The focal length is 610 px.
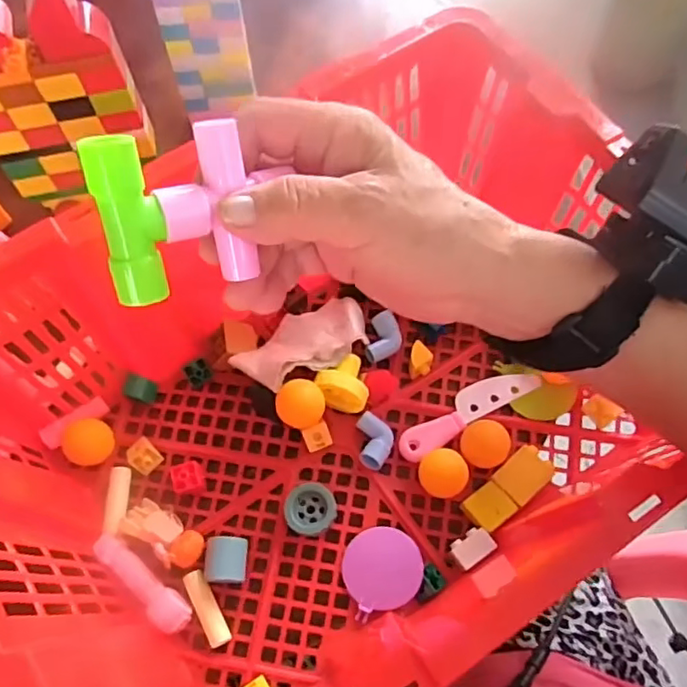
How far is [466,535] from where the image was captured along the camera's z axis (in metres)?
0.43

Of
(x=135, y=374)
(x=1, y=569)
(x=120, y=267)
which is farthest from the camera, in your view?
(x=135, y=374)

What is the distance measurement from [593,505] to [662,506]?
0.109 feet

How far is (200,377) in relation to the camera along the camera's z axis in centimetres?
50.2

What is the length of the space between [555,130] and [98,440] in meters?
0.40

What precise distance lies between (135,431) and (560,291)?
36.2 cm

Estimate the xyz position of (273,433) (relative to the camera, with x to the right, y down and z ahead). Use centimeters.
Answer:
(-5.6, 7.4, 47.9)

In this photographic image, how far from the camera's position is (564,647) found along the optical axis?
0.45 m

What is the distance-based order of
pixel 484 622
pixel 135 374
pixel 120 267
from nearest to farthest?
pixel 120 267 → pixel 484 622 → pixel 135 374

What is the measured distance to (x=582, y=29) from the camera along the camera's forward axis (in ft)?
5.28

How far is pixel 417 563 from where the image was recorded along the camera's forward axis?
415 millimetres

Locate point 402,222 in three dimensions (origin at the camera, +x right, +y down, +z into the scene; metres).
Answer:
(0.021, -0.042, 0.228)

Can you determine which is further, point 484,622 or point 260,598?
point 260,598

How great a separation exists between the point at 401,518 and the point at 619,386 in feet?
0.74

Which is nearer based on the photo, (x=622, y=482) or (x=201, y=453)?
(x=622, y=482)

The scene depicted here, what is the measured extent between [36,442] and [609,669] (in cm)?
48.1

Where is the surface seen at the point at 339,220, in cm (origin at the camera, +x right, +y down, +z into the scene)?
(-0.2, -4.4, 23.1)

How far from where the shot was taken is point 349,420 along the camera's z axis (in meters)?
0.48

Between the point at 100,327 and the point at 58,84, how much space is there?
18.5 cm

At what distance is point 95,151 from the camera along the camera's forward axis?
8.48 inches

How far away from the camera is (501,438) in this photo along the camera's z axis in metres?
0.45

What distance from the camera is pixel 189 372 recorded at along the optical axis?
0.50 metres
